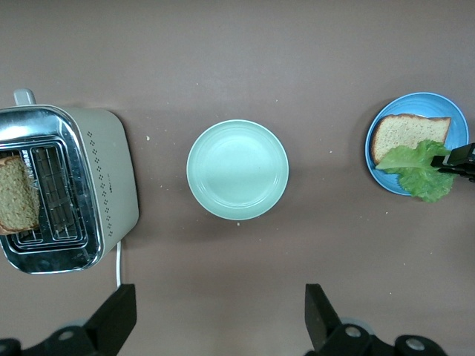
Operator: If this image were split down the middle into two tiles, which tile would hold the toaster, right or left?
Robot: Left.
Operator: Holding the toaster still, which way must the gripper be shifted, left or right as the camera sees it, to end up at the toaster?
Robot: Left.
